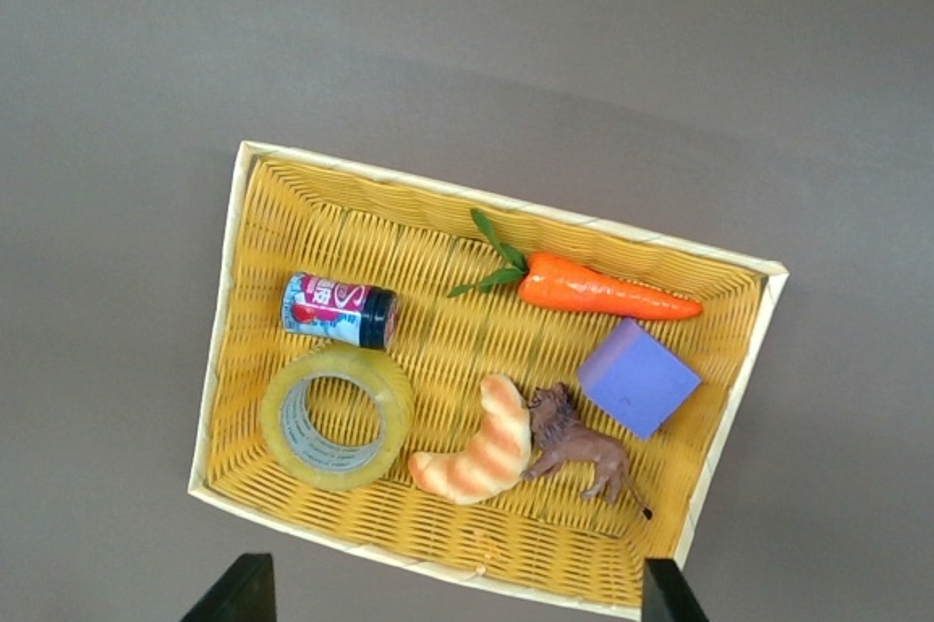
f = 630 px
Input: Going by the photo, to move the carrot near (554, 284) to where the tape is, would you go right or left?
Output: Left.
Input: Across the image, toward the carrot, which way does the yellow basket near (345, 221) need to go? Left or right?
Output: Right.
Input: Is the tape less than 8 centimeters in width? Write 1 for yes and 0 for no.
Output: 0
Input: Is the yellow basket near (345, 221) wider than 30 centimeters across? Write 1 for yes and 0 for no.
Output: 1
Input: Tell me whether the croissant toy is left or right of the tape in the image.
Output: Right.
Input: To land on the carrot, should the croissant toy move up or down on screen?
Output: Up.
